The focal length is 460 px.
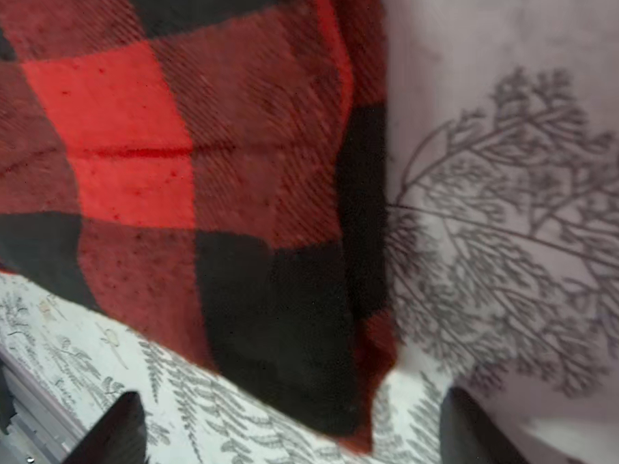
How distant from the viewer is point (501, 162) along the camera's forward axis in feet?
0.245

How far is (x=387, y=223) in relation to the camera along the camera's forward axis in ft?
0.305

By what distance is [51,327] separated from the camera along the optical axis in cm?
24.2

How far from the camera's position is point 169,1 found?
7.2 centimetres

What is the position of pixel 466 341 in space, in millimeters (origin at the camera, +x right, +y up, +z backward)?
(30, -19, -94)

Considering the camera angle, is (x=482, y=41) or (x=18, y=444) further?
(x=18, y=444)

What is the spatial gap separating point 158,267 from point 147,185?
0.77 inches

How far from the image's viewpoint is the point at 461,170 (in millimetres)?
79

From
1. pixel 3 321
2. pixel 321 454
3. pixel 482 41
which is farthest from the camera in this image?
pixel 3 321

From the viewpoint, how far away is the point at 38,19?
81 millimetres

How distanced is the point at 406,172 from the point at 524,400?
45mm

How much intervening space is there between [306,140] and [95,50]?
0.142 ft

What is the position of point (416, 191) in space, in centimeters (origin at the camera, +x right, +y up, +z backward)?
(2.0, 0.8, -8.6)

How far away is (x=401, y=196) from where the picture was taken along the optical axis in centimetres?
8.8

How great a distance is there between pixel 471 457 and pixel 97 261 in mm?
91

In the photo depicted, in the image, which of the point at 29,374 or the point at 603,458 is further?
the point at 29,374

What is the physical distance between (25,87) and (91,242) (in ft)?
0.124

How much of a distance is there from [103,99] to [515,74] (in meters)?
0.076

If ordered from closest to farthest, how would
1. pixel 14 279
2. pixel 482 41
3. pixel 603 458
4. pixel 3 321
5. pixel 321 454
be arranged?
pixel 482 41 < pixel 603 458 < pixel 321 454 < pixel 14 279 < pixel 3 321

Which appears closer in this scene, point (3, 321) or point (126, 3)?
point (126, 3)

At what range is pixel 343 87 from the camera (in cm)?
7.5

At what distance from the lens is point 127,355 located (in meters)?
0.196

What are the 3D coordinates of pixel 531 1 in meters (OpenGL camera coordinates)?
(0.031, 0.031, -0.062)
